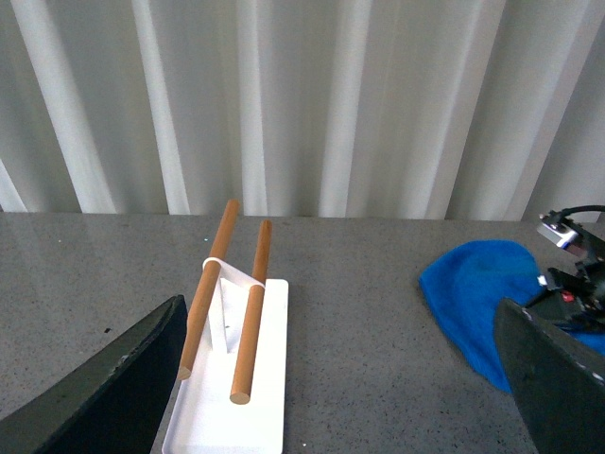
Prompt: Please compute the straight-line distance between the towel at 478,294 and pixel 45,175. (Unit: mm) Roughly is fine.
Response: 746

Prompt: what depth is the towel at 478,294 at
(Unit: mm) Roughly is fine.
Response: 525

Prompt: Check which of pixel 295,307 and pixel 245,127 is farther from the camera.
Response: pixel 245,127

